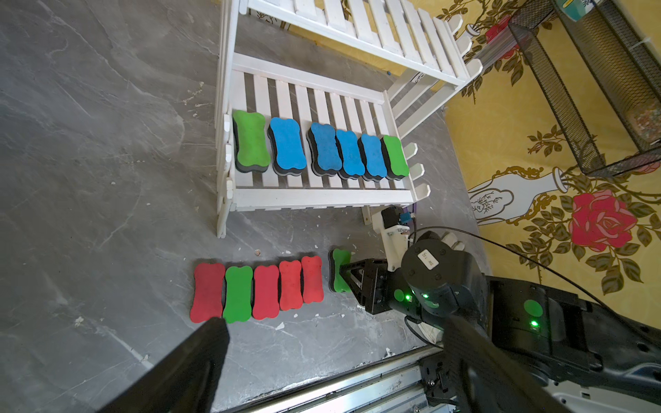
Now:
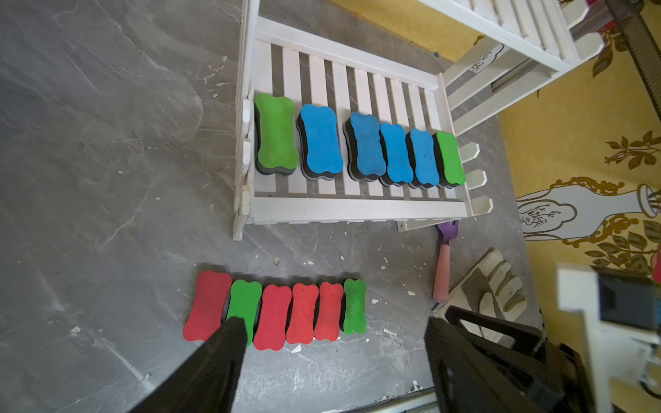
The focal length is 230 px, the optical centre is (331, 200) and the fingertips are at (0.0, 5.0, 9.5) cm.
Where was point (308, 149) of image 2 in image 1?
[277, 151]
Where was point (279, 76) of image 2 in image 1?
[251, 97]
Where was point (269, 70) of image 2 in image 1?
[243, 92]
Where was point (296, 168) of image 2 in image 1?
[269, 166]
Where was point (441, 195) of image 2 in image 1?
[391, 185]
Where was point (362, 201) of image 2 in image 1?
[324, 190]
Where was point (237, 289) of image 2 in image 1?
[231, 274]
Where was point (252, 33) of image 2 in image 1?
[230, 65]
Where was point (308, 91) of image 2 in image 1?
[276, 107]
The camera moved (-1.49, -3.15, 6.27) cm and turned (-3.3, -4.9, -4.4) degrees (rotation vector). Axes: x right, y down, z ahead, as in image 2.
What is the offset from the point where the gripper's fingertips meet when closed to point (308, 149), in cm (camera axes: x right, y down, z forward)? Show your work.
Same point in image 1: (277, 151)
Lens distortion: small
Corrected for the turn = (277, 151) rotated by (3.3, 4.9, 4.4) degrees = (301, 135)
Parallax in y = 135 - 149 = -14 px
Pixels from centre = 135 - 200 = -65 px
Depth = (focal length * move down - pixels from centre * move ahead) / parallax = (230 * (-3.15) - (-65) * 6.27) / (-14) = (-724.5 - (-407.55)) / (-14) = -316.95 / (-14) = 22.6 cm
Right of the camera ≈ -2.3 cm
Down from the camera ≈ -4.7 cm
Offset = (right, down, depth) - fingertips = (-2.3, -4.7, 22.6) - (0.0, 5.0, 9.5) = (-2.3, -9.7, 13.1) cm
Is that point where the fingertips would close? no
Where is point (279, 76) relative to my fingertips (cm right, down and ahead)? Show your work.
Same point in image 1: (251, 97)
Lens distortion: small
Corrected for the turn = (251, 97) rotated by (3.3, 4.9, 4.4) degrees = (279, 78)
Parallax in y = 78 - 76 = 2 px, too small to triangulate
Depth by eye ≈ 26.5 cm
Right of the camera ≈ -6.1 cm
Down from the camera ≈ -13.4 cm
Offset = (right, down, depth) - fingertips = (-6.1, -13.4, 26.5) - (0.0, 5.0, 9.5) = (-6.1, -18.4, 17.0) cm
Is that point where the fingertips would close? no
